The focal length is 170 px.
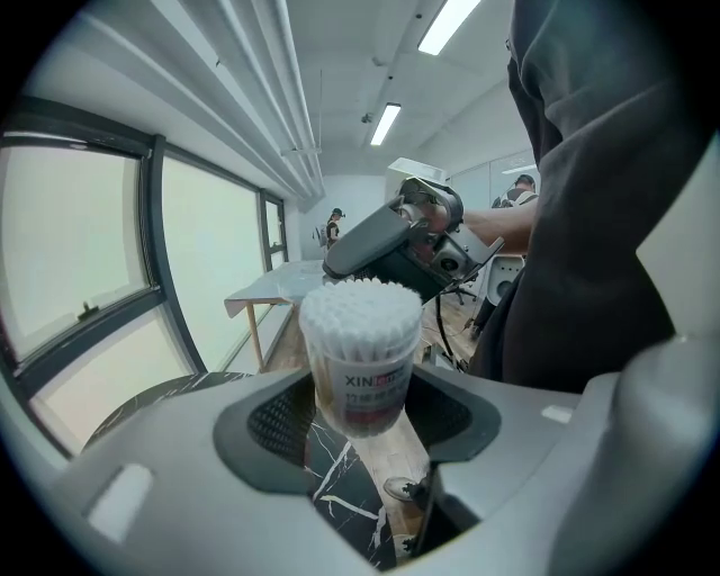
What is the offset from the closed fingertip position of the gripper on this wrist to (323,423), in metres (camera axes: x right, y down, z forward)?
(-0.089, 0.268, 0.210)

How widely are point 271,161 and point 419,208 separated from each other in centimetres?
215.9

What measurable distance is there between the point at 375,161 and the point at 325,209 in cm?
167.5

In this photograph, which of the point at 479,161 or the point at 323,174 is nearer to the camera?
the point at 479,161

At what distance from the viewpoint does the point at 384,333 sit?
0.066m

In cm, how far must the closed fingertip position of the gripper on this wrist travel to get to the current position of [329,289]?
5.8

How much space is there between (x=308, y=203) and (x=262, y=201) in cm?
173.6

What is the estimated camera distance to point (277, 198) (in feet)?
8.258

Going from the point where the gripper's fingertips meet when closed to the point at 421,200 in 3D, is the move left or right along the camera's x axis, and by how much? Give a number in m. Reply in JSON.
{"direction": "right", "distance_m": 0.054}

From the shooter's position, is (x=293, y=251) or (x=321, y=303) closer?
(x=321, y=303)

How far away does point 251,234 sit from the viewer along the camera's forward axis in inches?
72.19

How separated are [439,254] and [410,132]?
4299mm

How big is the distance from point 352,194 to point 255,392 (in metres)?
4.172

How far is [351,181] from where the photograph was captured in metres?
3.577

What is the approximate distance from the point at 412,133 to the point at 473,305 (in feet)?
12.245

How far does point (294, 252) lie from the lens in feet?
10.066

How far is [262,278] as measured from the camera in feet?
4.723

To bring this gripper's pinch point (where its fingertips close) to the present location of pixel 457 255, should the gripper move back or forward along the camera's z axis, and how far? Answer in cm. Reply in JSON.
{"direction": "forward", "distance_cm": 3.6}

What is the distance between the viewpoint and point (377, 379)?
70mm

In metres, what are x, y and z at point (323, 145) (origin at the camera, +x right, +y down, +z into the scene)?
(-0.811, -3.176, 3.232)

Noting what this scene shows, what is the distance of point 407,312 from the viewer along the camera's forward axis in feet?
0.254

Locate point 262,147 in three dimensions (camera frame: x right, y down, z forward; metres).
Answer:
(-0.923, -1.307, 1.243)

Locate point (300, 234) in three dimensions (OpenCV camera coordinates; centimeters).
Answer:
(-129.2, -109.7, 361.2)

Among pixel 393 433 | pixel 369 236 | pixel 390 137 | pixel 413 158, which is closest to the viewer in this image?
pixel 369 236

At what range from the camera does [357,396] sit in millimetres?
75

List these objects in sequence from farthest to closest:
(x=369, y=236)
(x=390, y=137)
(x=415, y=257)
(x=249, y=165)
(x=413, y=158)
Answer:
(x=413, y=158)
(x=390, y=137)
(x=249, y=165)
(x=415, y=257)
(x=369, y=236)
